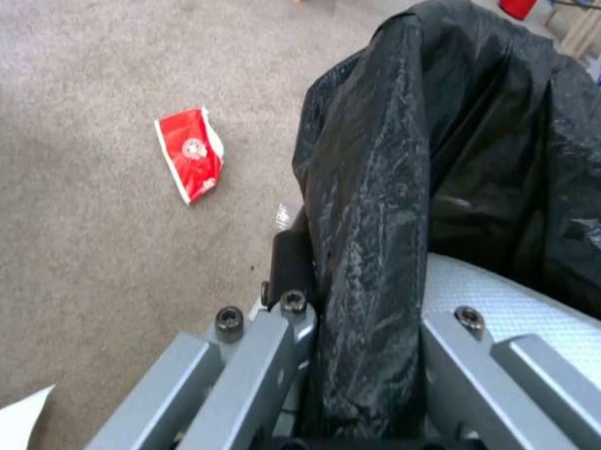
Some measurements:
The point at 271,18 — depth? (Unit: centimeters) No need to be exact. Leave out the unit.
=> 102
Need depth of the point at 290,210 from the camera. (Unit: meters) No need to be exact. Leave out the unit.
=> 0.61
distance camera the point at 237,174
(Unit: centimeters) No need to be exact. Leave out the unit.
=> 63
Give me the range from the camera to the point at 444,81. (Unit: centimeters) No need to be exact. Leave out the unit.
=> 15
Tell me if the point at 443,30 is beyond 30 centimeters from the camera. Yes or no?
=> no
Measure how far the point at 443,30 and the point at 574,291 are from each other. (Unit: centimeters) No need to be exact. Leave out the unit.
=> 13
